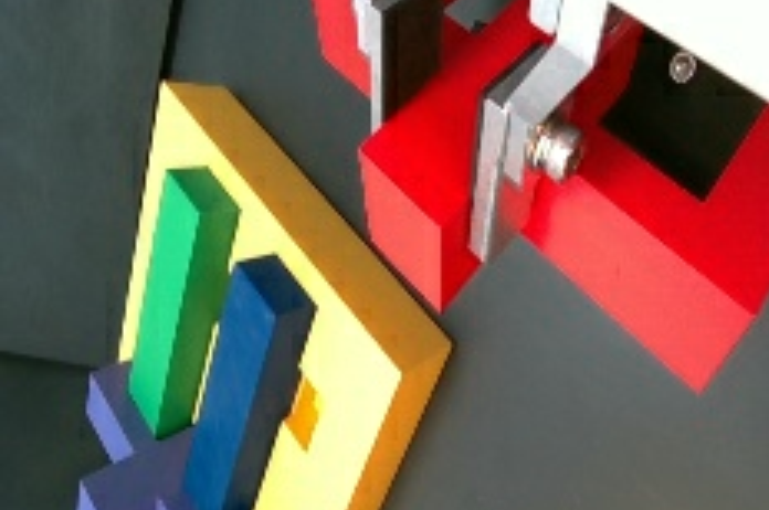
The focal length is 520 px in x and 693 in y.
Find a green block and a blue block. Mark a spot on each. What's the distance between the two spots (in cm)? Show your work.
Green block: pixel (197, 223), depth ≈ 29.5 cm
Blue block: pixel (263, 329), depth ≈ 27.2 cm
Gap in the image plane ≈ 6.3 cm
Depth gap = 29.5 − 27.2 = 2.3 cm
Distance = √(gap in the image plane² + depth gap²) = √(6.3² + 2.3²) = 6.7 cm
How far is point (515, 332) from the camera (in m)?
0.279
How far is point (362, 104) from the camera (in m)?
0.319
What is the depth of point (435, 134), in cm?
15.3
